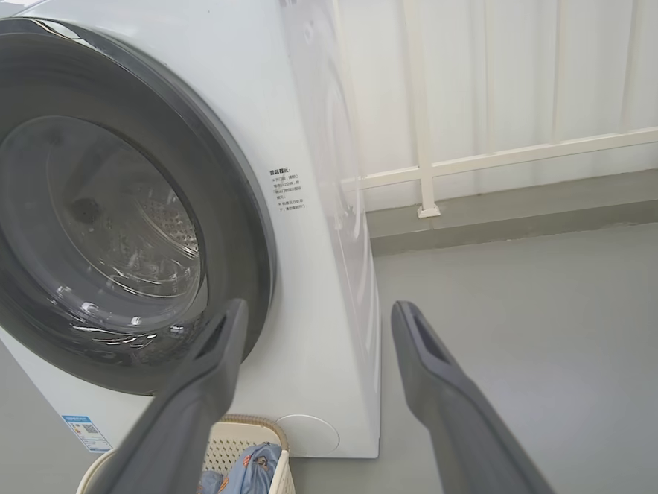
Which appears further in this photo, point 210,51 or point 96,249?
point 96,249

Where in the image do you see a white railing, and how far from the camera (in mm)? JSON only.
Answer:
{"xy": [540, 147], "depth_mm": 1262}

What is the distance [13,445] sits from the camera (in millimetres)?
800

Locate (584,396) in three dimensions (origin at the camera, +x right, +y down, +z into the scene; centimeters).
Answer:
(46.1, 27.0, 65.8)

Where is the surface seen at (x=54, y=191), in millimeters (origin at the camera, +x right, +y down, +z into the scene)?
(-381, -78, 488)

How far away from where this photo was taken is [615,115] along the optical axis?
1.204 metres

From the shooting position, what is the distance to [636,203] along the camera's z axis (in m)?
1.138

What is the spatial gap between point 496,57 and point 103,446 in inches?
57.95

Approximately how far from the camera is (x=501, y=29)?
115.7cm

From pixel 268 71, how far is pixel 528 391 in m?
0.704

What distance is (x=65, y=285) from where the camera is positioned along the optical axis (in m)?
0.545

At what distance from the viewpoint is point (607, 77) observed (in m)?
1.164

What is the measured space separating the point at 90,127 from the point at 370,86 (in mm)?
988

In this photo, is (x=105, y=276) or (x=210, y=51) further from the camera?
(x=105, y=276)

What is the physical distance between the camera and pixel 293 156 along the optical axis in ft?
1.283

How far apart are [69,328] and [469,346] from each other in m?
0.786

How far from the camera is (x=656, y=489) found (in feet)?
1.611

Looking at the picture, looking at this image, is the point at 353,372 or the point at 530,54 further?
the point at 530,54
